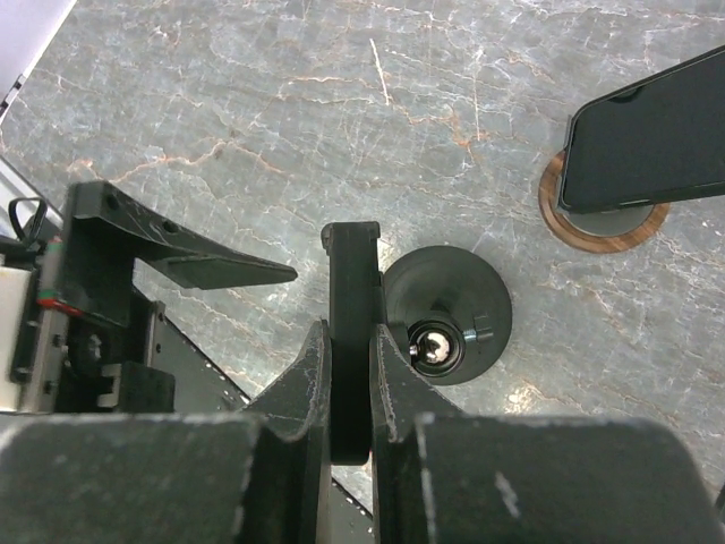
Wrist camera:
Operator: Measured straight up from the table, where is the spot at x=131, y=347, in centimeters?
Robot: 16.0 centimetres
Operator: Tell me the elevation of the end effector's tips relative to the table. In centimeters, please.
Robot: 23.1 centimetres
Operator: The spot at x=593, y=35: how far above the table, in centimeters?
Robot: 0.0 centimetres
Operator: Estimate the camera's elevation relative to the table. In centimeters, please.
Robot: 37.6 centimetres
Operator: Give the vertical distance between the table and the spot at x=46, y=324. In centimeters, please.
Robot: 22.5 centimetres
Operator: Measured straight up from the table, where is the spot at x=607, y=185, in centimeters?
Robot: 9.1 centimetres
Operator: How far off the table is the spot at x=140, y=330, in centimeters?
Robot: 15.3 centimetres
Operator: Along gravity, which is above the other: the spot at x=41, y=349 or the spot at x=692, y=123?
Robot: the spot at x=41, y=349
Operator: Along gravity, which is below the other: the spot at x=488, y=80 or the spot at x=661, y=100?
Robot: the spot at x=488, y=80
